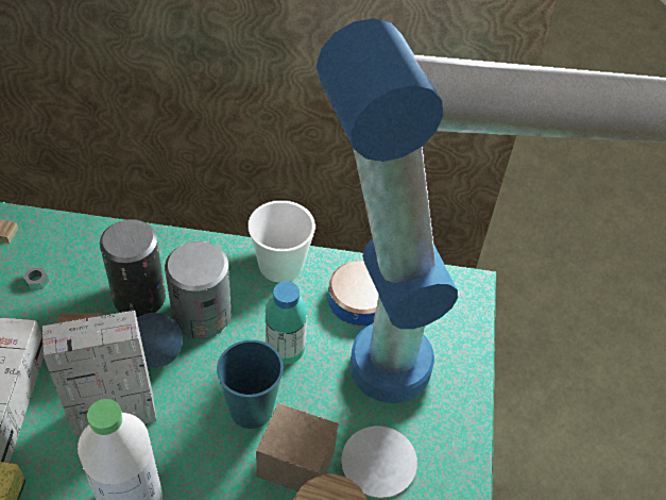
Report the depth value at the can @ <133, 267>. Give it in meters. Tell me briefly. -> 1.01 m from the camera.
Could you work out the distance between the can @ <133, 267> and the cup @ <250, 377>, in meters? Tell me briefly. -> It's about 0.19 m.
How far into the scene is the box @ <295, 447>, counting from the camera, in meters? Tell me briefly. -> 0.92 m, roughly.
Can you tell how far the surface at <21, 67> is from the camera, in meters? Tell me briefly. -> Somewhere near 1.25 m.
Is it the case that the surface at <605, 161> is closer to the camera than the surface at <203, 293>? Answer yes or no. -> no
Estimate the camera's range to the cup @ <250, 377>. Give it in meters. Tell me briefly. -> 1.01 m from the camera.
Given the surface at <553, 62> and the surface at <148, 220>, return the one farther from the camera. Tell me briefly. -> It's the surface at <553, 62>.
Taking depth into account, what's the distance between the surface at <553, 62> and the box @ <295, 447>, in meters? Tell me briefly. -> My estimate is 2.21 m.
